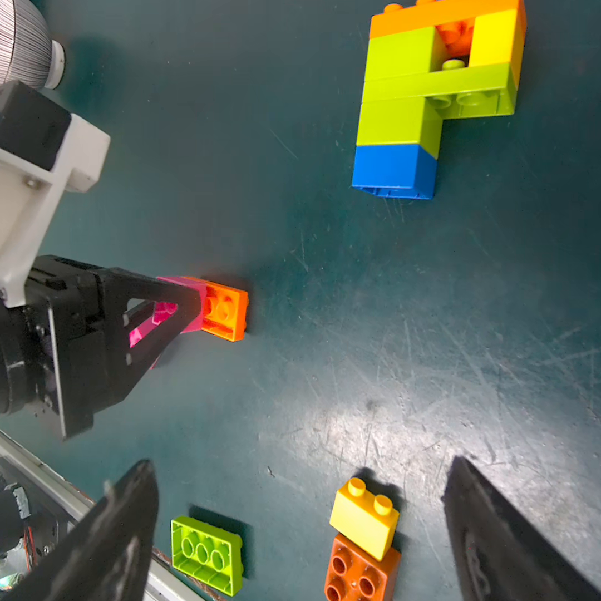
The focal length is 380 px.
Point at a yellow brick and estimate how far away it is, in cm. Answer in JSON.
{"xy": [363, 518], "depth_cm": 20.1}
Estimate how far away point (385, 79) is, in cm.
18.2
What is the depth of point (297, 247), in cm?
24.6
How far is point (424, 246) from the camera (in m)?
0.200
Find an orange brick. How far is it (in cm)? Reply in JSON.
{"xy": [359, 584], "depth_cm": 19.4}
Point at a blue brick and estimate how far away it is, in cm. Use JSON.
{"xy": [393, 168], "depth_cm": 17.8}
